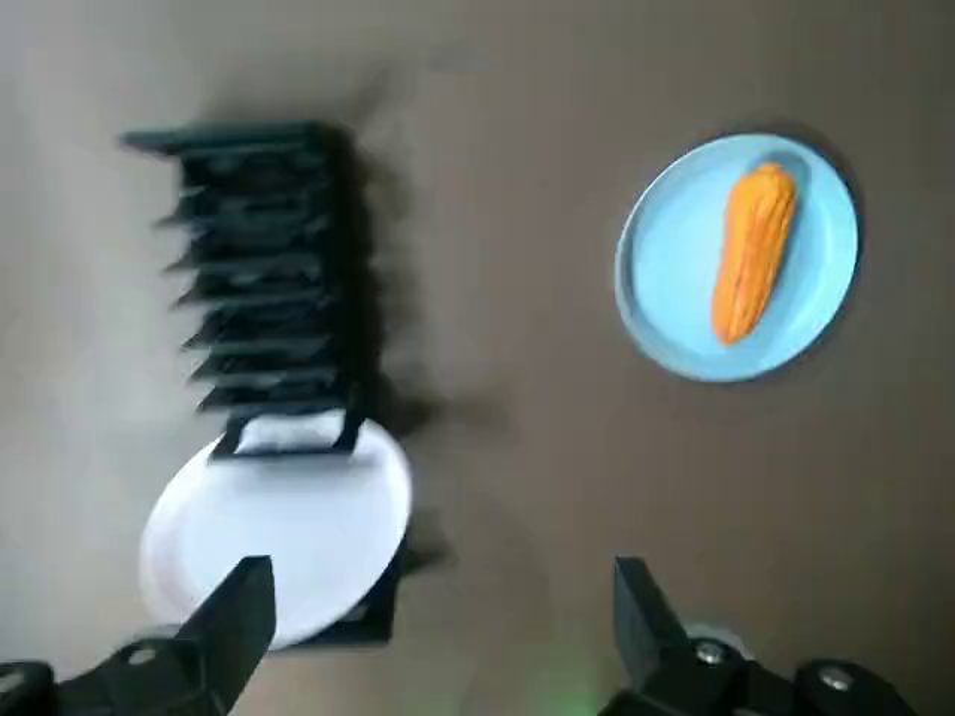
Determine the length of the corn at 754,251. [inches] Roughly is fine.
5
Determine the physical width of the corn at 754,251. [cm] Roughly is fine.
4
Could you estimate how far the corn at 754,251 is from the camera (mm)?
412
